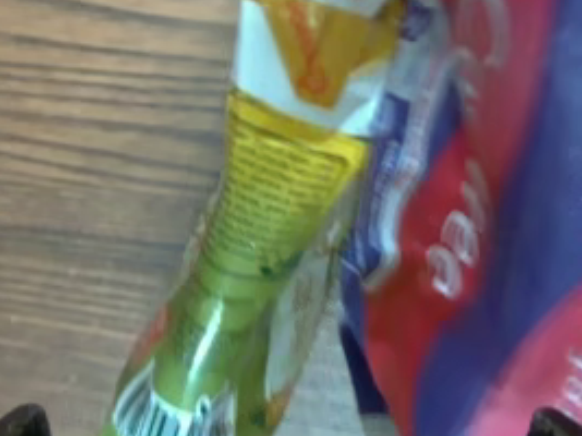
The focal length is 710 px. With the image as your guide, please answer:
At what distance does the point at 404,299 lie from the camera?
0.430 ft

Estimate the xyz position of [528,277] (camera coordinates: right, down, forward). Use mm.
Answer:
(35, 9, 106)

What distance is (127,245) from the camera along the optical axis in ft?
0.703

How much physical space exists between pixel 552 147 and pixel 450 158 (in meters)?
0.021

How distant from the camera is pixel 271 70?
5.27 inches

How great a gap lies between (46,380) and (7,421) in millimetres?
157

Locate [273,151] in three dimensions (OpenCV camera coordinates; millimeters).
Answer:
(-3, -13, 137)

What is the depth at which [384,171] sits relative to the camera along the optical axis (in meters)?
0.139

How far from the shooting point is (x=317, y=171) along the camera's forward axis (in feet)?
0.460

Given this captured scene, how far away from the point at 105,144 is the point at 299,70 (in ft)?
0.297

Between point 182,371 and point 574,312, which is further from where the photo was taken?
point 182,371

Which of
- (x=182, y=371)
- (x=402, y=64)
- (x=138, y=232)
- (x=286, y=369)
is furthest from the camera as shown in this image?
(x=138, y=232)

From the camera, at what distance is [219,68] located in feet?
0.633

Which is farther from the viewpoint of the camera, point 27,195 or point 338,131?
point 27,195

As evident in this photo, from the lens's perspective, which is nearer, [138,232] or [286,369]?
[286,369]

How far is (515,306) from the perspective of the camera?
0.353ft

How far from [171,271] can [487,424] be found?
0.124 m

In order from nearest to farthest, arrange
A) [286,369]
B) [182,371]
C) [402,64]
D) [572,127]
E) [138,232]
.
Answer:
[572,127]
[402,64]
[182,371]
[286,369]
[138,232]

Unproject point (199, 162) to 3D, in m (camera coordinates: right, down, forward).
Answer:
(-0.026, -0.016, 0.202)

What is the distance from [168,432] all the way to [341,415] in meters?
0.077

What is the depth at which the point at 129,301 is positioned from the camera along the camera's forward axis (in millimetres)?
220

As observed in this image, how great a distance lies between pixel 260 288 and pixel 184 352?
22 millimetres

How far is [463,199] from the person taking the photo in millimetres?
117
